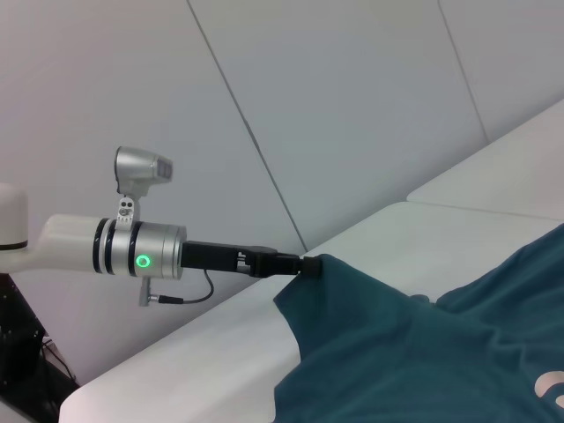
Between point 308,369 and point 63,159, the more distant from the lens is point 63,159.
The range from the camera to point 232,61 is 0.80 m.
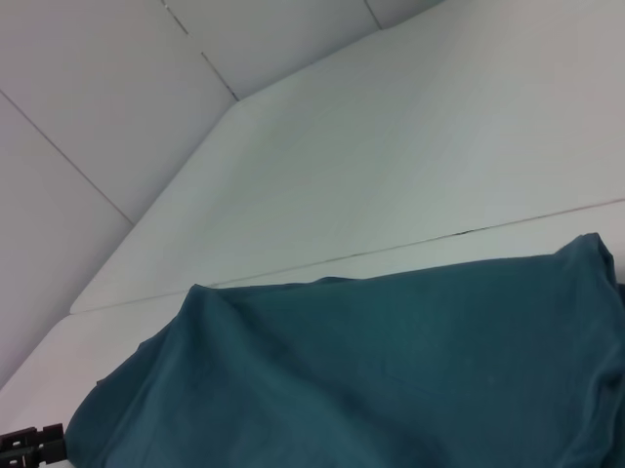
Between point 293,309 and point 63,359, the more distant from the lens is point 63,359.
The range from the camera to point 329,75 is 1.03 m.
